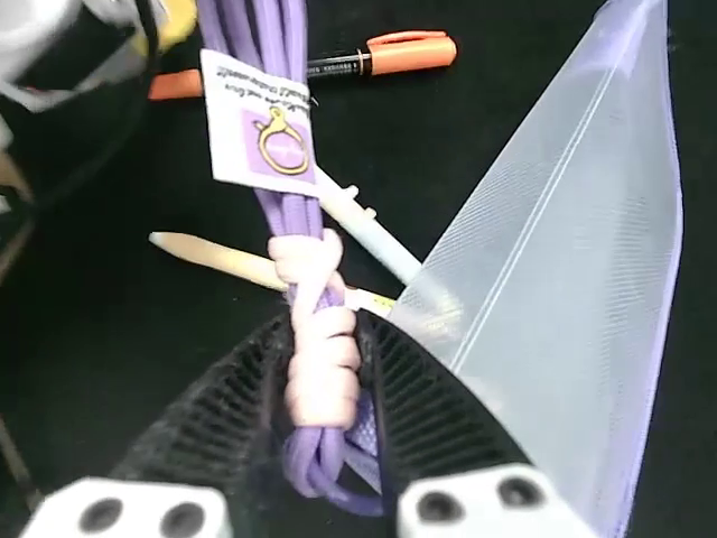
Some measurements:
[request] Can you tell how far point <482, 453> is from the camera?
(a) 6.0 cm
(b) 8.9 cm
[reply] b
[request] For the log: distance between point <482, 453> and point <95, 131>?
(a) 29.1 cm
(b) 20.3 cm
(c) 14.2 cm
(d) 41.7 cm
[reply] b
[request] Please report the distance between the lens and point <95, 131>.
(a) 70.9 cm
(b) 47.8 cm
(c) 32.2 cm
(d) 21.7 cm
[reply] d
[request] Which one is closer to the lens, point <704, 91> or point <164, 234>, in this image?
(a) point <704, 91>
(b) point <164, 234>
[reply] b
